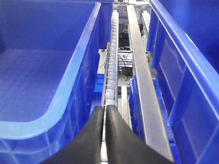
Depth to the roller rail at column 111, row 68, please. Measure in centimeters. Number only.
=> 47.8
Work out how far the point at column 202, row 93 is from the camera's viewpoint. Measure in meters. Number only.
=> 0.183
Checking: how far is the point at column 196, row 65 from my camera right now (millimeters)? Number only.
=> 190
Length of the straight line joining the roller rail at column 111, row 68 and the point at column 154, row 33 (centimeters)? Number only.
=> 14.6
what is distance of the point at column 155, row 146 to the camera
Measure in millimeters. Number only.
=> 253
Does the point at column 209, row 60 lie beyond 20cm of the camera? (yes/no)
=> Yes.
